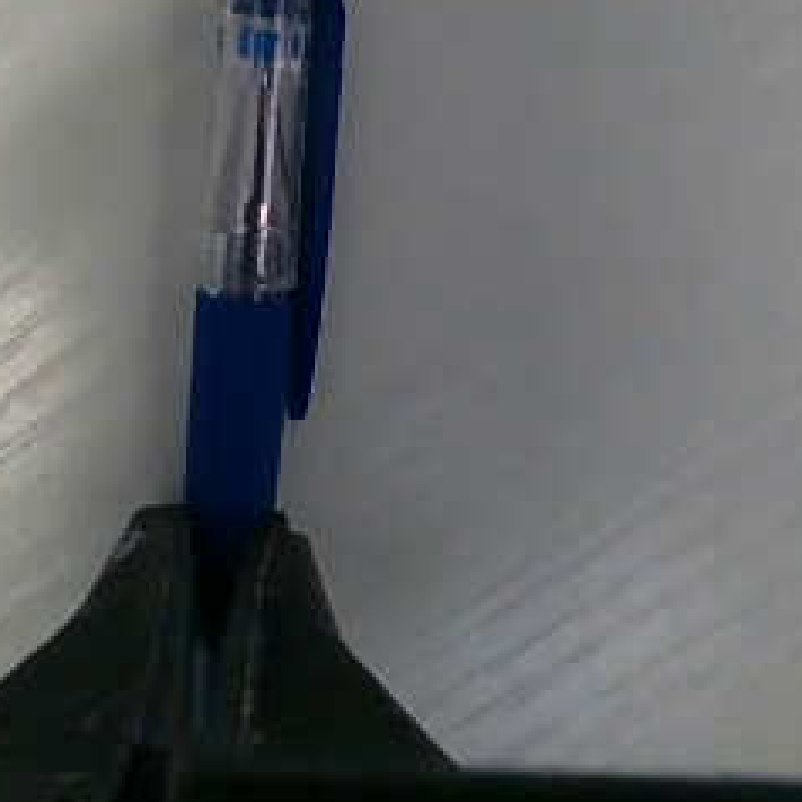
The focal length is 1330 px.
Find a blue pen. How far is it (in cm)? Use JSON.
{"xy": [275, 96], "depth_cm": 13.5}
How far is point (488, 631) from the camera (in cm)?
15.6
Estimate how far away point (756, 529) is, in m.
0.153
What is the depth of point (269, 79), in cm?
13.4
